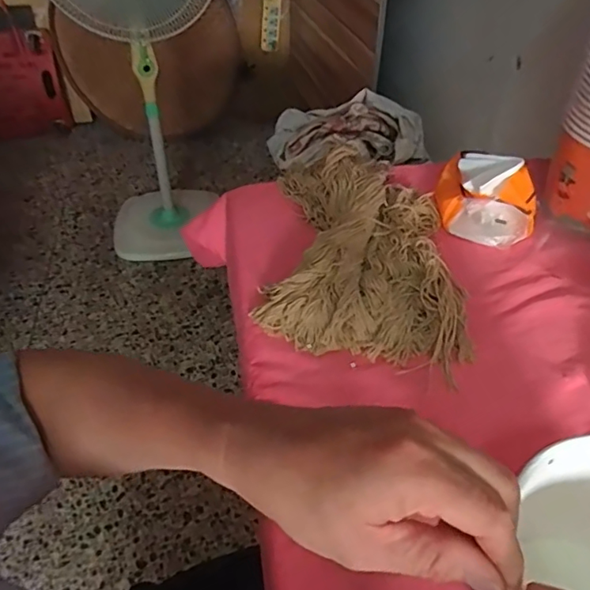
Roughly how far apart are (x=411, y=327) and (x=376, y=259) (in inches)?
3.70

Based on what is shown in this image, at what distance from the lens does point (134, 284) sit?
176.4 cm

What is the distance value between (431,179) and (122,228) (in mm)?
1385

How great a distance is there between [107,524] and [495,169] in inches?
43.04

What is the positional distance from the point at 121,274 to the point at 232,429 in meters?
1.607

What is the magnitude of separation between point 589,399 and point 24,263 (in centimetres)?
177.8

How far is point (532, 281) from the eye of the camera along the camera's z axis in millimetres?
657

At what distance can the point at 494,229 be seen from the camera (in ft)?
2.300

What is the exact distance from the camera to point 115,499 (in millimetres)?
1263

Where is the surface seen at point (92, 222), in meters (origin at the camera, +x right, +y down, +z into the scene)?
(-0.765, -0.279, 2.041)

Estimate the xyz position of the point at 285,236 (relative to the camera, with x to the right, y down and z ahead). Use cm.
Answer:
(-1.2, -8.1, 72.4)

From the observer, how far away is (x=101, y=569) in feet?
3.798

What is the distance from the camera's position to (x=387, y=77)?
4.967ft

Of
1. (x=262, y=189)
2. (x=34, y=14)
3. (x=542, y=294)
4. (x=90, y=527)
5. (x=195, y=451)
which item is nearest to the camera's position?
(x=195, y=451)

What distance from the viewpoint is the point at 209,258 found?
84.6 cm

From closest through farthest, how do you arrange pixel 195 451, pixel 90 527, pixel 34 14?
1. pixel 195 451
2. pixel 90 527
3. pixel 34 14

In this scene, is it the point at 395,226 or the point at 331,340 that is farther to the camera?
the point at 395,226

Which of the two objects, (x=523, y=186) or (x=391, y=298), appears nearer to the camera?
(x=391, y=298)

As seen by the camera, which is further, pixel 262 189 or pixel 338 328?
pixel 262 189

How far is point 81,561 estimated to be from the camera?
116.8cm

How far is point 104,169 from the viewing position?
2229 millimetres

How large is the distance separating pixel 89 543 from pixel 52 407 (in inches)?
38.60

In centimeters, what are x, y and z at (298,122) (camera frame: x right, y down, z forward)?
(1.1, -45.5, 139.3)
